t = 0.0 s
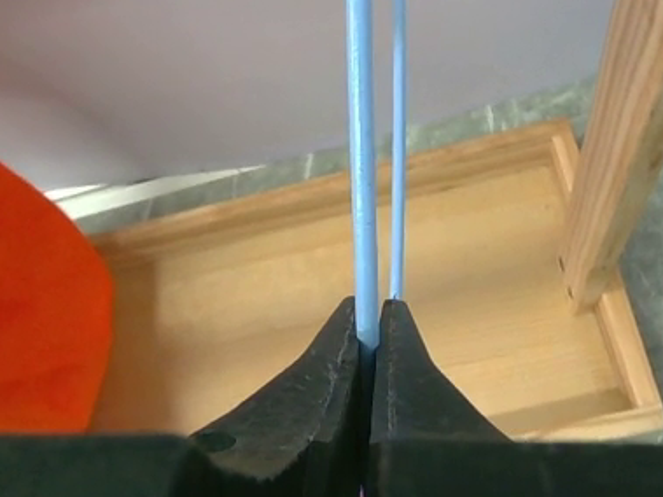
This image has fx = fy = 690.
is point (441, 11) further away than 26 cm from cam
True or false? true
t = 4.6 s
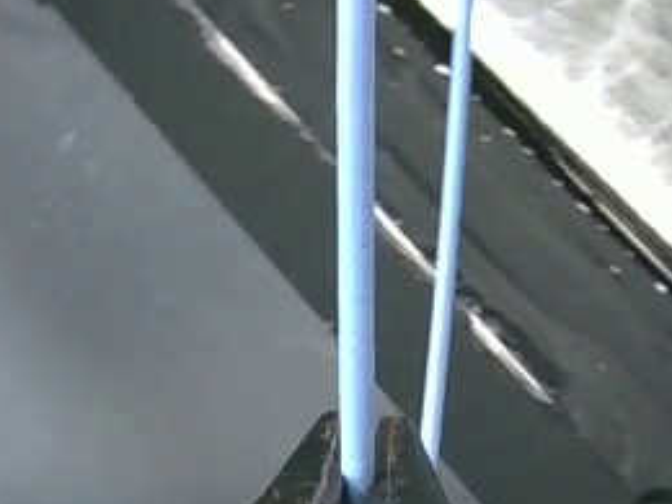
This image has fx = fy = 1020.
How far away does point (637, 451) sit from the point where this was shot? around 36.6 cm
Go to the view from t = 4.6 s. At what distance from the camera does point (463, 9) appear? around 39.4 cm
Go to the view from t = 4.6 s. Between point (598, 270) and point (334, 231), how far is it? around 11.5 cm
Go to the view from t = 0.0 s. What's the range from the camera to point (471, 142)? around 51.9 cm
